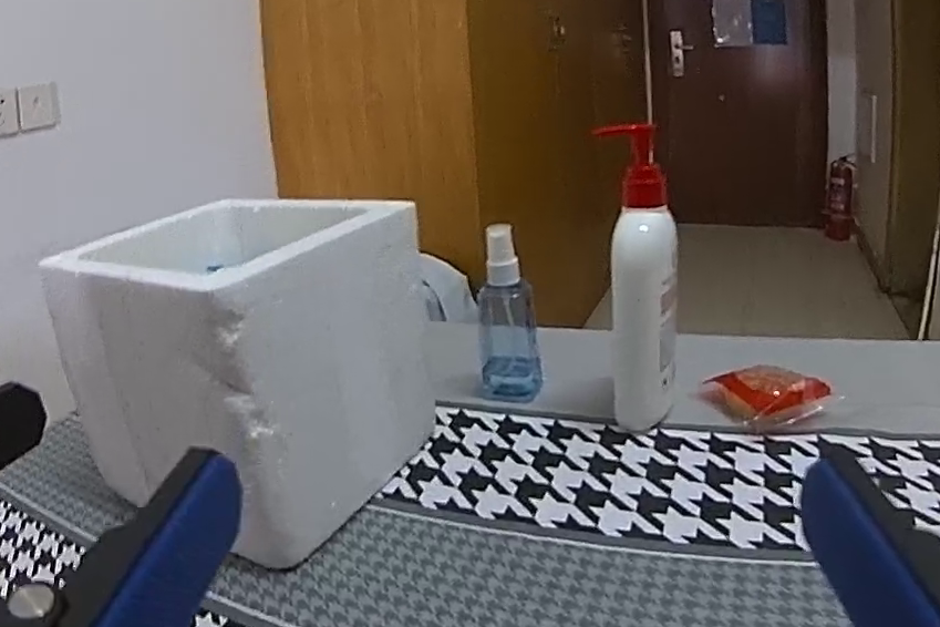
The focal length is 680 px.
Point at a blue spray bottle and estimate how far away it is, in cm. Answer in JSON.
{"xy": [507, 326], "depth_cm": 48.8}
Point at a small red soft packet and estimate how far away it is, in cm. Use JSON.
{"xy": [767, 392], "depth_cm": 43.1}
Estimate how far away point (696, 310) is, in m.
2.65
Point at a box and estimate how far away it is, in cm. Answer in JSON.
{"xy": [252, 370], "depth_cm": 29.1}
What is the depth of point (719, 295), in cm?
278.4
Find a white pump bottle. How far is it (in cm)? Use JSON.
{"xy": [642, 304], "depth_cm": 41.7}
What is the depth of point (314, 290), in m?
0.33
